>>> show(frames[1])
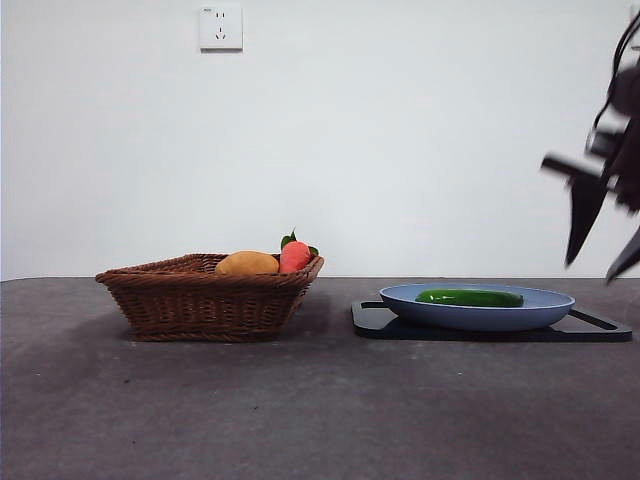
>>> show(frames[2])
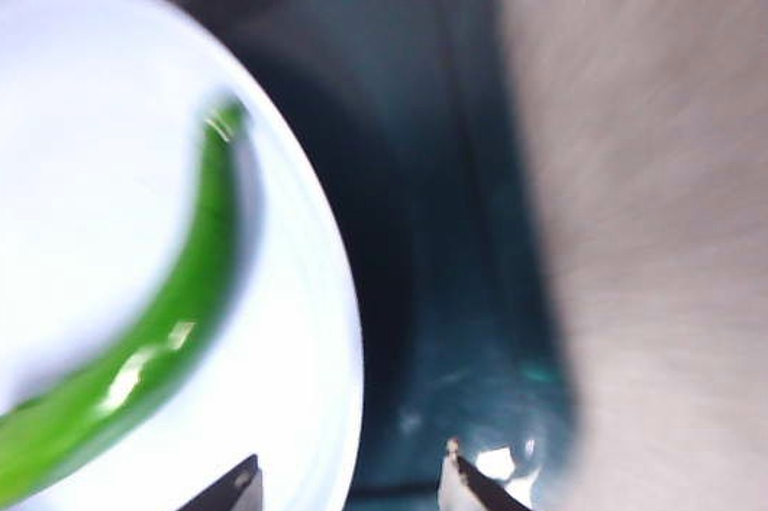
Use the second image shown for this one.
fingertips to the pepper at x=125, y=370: 9.7 cm
